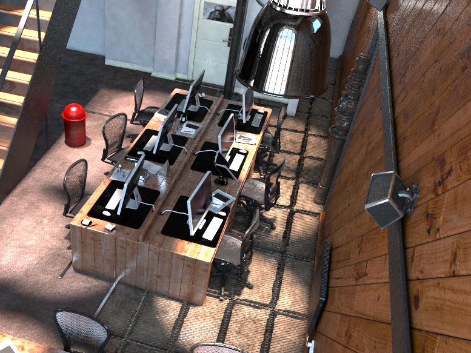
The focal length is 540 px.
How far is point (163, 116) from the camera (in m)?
8.596
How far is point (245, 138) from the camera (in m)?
8.218
